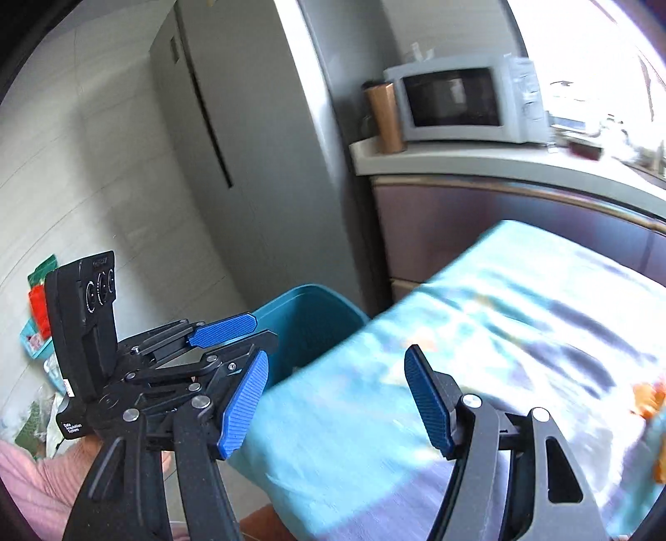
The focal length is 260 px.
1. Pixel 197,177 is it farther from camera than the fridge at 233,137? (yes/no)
Yes
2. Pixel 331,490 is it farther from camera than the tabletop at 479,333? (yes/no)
No
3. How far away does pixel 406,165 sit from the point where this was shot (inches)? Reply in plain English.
Seen from the camera, pixel 406,165 lies at a depth of 20.5 inches.
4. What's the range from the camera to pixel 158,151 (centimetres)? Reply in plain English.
The z-distance from the camera to pixel 158,151 is 90.8 centimetres.
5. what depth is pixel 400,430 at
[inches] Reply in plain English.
Pixel 400,430 is at a depth of 6.2 inches.
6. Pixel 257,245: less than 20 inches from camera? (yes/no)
No
